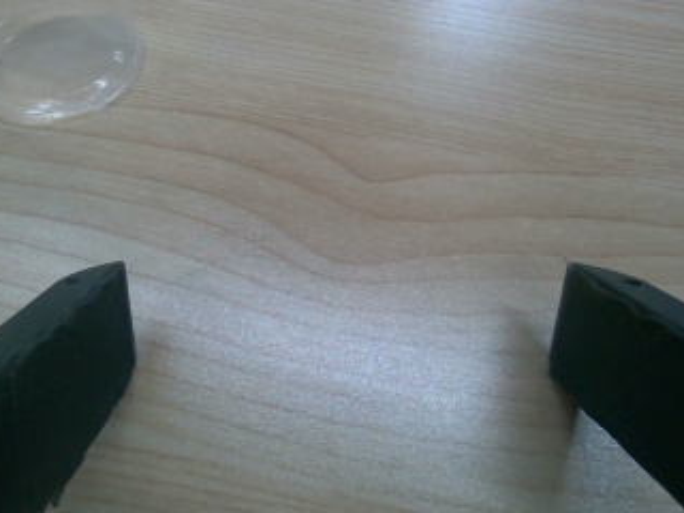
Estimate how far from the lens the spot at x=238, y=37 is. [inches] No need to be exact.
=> About 6 inches
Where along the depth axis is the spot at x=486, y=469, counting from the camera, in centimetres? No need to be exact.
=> About 9 centimetres
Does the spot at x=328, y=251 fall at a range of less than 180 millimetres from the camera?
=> Yes
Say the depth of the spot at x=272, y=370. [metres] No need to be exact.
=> About 0.10 metres
